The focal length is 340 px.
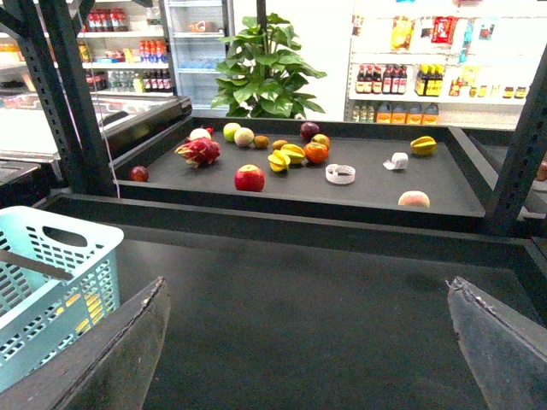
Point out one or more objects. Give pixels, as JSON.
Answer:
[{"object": "basket", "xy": [51, 273]}]

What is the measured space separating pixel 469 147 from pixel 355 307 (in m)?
0.919

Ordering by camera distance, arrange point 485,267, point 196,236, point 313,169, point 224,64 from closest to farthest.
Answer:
1. point 485,267
2. point 196,236
3. point 313,169
4. point 224,64

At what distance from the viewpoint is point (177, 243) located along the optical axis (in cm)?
85.2

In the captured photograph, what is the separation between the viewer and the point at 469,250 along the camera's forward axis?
0.742 metres

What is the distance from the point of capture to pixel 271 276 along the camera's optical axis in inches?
29.12

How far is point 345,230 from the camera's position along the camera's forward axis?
0.788 metres

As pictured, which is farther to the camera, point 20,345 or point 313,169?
point 313,169

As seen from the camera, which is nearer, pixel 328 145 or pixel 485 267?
pixel 485 267

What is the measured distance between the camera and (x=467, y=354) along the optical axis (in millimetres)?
93

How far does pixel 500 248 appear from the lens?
0.726 m

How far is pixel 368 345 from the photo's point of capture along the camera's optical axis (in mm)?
590

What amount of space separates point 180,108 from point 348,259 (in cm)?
113.5

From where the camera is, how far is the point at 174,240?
863 mm

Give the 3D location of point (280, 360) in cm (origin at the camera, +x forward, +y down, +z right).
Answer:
(57.1, 25.5, 1.1)

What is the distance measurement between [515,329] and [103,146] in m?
1.059

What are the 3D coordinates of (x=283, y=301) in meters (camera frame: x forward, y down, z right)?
(0.677, 0.185, 0.018)

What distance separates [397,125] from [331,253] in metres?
0.917
